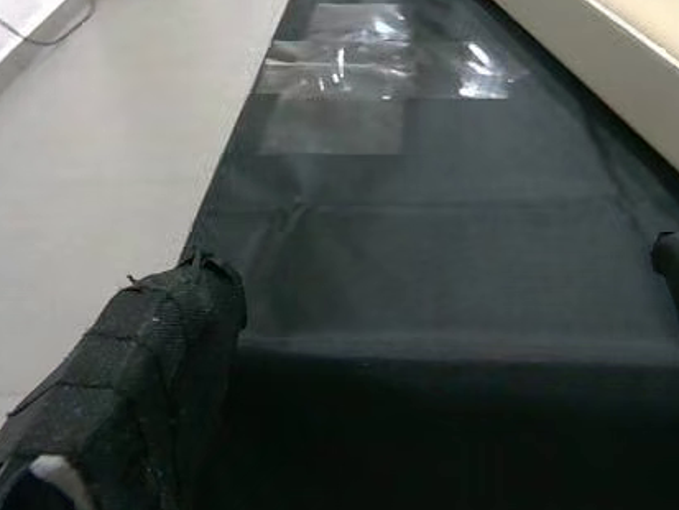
Which of these is closer to the viewer: the spot at (x=564, y=352) or the spot at (x=301, y=186)?
Answer:
The spot at (x=564, y=352).
How far from the camera would you say the spot at (x=217, y=298) is?
Answer:
That's 3.8 in.
Distance from camera to the spot at (x=426, y=380): does it exceed 9 in? Answer yes or no.
Answer:
no
